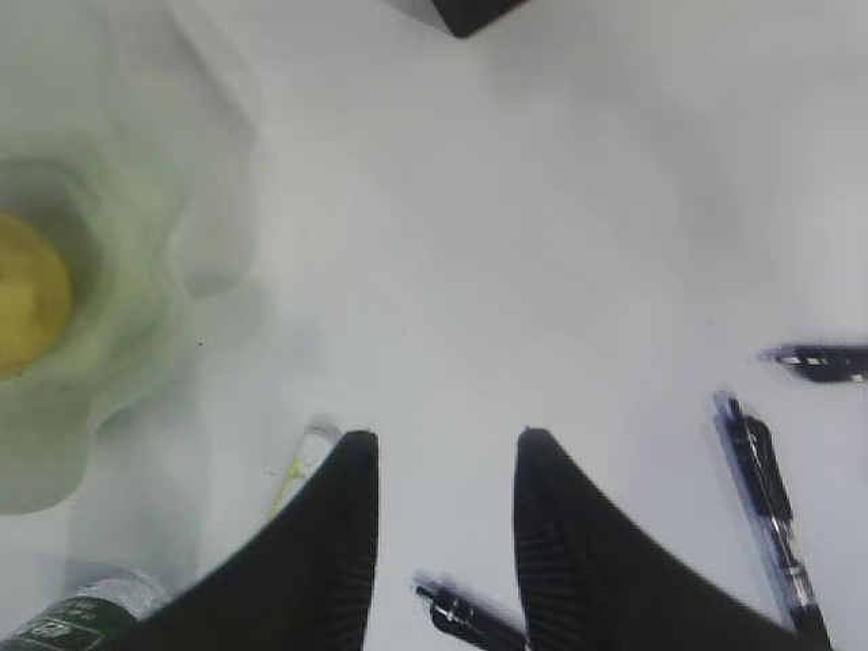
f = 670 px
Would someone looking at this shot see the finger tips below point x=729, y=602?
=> no
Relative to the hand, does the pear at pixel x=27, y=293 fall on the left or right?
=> left
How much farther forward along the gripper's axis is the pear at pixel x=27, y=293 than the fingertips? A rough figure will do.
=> approximately 0.15 m
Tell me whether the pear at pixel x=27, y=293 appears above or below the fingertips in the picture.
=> above
